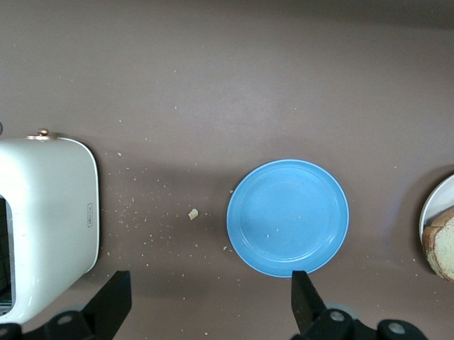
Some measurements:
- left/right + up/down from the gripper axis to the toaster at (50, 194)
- Left by 20.6 centimetres / up by 2.2 centimetres.
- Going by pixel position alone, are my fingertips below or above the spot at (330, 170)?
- Below.
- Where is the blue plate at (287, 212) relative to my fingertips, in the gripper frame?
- Right by 10.7 centimetres / down by 2.9 centimetres / forward by 29.5 centimetres.
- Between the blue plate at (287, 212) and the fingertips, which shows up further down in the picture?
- The fingertips.
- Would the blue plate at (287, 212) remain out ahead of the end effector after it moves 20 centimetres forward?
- Yes.
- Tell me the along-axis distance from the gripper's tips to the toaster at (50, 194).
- Roughly 16.6 centimetres.
